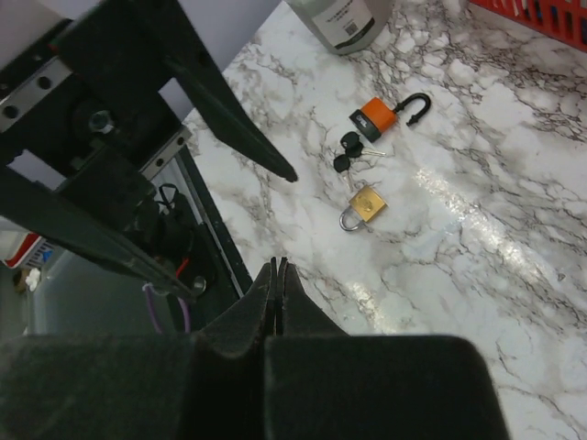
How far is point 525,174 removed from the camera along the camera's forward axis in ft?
1.124

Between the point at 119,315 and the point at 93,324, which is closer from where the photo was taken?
the point at 119,315

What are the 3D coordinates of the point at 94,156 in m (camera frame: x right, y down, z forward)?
(-0.110, -0.036, 0.195)

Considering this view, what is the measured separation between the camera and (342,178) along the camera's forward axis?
1.516ft

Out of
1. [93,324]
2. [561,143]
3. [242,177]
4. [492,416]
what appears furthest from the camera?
[93,324]

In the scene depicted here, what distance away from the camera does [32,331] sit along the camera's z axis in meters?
0.843

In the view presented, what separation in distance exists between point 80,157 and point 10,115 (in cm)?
3.9

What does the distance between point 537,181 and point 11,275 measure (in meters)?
3.255

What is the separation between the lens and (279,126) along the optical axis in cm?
55.4

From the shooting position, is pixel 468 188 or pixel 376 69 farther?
pixel 376 69

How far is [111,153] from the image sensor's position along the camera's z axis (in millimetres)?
201

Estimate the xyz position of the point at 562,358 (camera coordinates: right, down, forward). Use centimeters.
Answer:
(21.8, 11.2, 29.0)

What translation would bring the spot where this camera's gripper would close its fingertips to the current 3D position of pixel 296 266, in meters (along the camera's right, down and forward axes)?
(0.007, 0.038, 0.317)

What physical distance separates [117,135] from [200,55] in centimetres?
6.8

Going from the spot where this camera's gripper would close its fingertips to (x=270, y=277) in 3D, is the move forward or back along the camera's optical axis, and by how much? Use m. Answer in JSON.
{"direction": "back", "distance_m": 0.026}

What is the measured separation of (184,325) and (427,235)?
38.2 cm

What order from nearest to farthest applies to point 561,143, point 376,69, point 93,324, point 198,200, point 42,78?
point 42,78
point 561,143
point 376,69
point 198,200
point 93,324

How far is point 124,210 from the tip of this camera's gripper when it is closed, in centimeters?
12.7

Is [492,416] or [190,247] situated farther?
[190,247]

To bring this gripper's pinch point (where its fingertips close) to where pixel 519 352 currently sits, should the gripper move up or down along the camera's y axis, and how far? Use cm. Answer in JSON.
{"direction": "down", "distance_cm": 9.3}

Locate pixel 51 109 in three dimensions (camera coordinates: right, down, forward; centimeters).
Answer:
(-12.3, -5.7, 17.9)

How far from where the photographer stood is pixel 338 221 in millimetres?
446

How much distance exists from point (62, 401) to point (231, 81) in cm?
69.5

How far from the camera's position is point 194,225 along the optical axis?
59.9 cm

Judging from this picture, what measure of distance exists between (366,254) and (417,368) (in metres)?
0.390

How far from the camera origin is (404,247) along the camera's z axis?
0.391m

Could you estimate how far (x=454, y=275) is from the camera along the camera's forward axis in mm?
355
